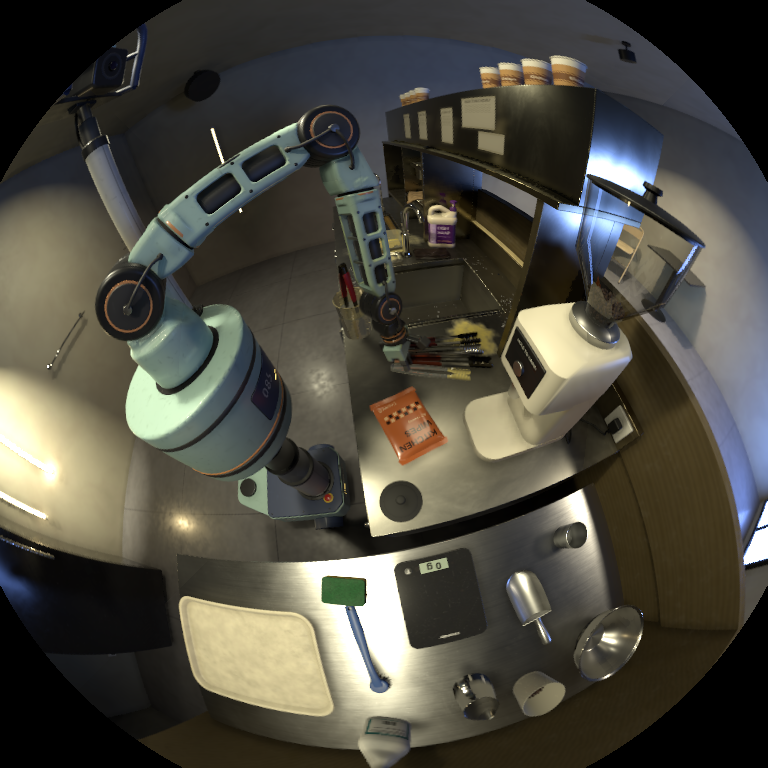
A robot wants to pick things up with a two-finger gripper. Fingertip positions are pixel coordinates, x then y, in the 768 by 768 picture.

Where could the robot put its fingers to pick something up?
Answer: [[342, 571], [344, 607]]

